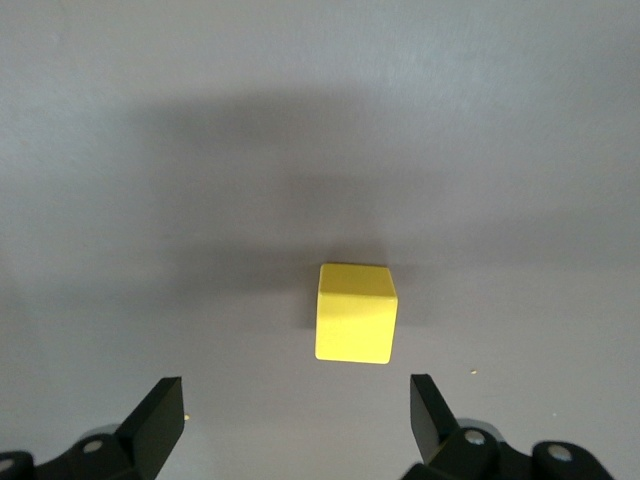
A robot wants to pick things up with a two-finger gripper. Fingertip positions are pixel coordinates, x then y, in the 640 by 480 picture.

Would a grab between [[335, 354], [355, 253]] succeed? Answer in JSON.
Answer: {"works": true}

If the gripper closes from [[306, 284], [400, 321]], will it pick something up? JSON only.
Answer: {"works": true}

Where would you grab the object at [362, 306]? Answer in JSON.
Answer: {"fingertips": [[303, 304], [405, 309]]}

